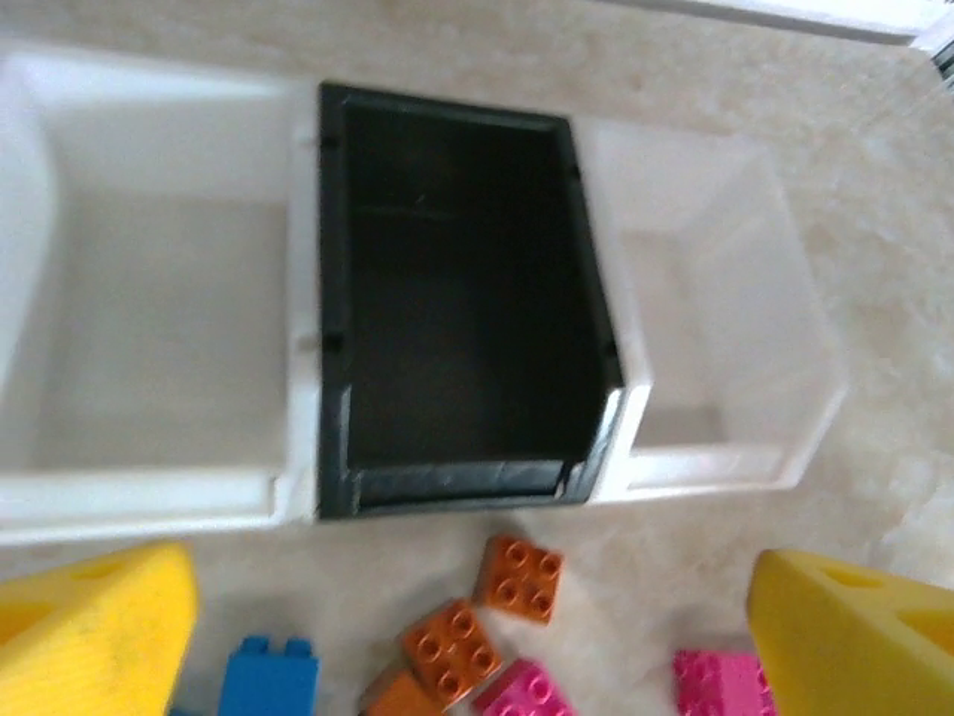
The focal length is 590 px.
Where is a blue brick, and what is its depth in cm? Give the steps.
Position in the image: (269, 671)
Edges: (225, 675), (318, 675)
Apparent size = 318 - 225 = 93 px
Actual size ~ 3.2 cm
Depth = focal length * actual size / apparent size = 590 * 3.2 / 93 = 20.3 cm
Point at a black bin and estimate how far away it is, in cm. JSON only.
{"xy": [447, 481], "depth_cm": 24.4}
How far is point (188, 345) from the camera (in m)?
0.27
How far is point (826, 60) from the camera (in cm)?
52.1
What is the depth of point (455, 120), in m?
0.27
